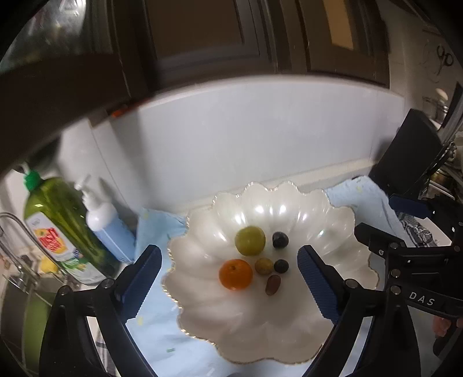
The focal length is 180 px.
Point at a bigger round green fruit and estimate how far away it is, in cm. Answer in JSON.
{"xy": [249, 241], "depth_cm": 25.2}
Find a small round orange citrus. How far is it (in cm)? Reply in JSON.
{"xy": [235, 274], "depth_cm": 21.8}
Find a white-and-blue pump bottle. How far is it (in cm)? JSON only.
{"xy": [107, 226], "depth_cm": 23.5}
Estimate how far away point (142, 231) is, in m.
0.298
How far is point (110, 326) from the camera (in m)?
0.041
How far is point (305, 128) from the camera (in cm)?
28.7
